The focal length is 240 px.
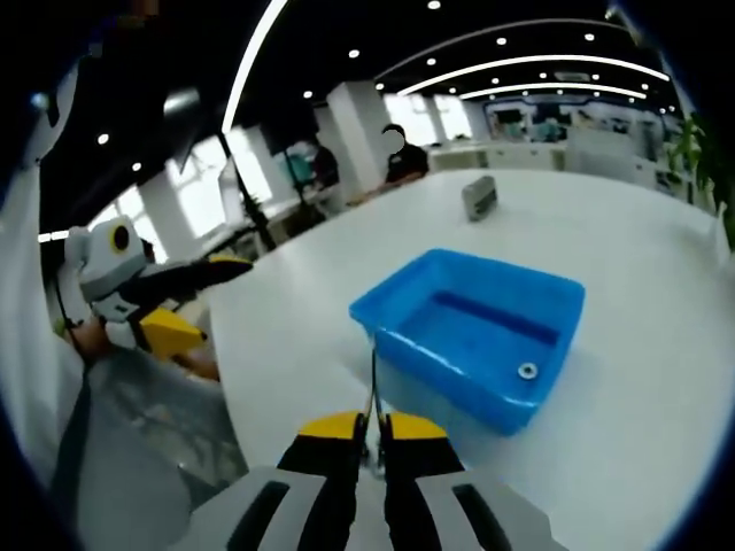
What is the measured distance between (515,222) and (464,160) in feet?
9.594

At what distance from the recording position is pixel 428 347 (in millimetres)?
212

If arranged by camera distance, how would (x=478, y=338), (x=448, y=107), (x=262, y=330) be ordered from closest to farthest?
(x=478, y=338), (x=262, y=330), (x=448, y=107)

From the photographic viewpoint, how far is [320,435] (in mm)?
76

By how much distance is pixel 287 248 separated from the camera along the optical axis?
0.668 meters

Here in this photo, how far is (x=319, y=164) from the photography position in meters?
2.104

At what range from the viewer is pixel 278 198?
362.7cm

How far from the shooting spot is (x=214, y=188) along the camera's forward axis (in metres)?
2.965

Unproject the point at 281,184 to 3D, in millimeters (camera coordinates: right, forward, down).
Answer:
(-1492, 3596, -1835)

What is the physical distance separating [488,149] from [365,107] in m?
2.084

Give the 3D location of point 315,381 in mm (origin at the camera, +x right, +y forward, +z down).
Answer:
(-54, 221, 85)

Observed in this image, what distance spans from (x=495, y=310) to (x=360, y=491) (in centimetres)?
19.5

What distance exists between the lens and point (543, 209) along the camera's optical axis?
0.387 m

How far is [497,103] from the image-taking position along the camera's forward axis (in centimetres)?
385.5

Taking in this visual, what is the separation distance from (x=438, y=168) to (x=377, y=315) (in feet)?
10.487

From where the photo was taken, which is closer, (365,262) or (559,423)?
(559,423)

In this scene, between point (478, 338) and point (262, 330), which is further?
point (262, 330)

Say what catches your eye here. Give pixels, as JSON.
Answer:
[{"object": "thin tweezers", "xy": [373, 387]}]
